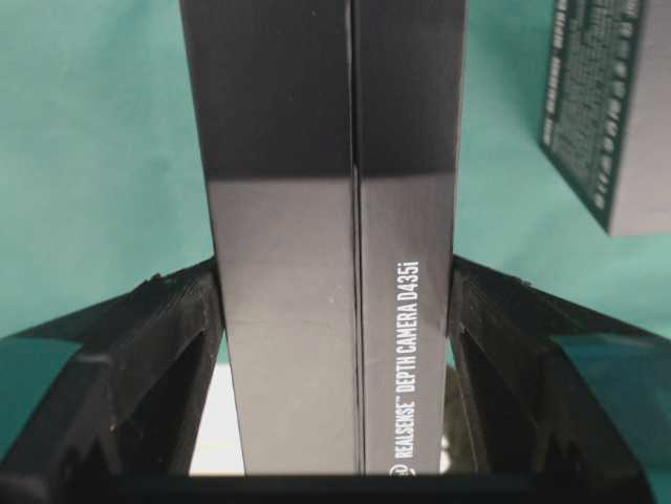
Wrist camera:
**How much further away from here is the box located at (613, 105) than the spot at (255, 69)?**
5.5 inches.

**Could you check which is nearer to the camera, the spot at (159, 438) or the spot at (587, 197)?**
The spot at (159, 438).

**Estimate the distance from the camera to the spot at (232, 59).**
5.0 inches.

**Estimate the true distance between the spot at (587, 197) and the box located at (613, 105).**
1.9 inches.

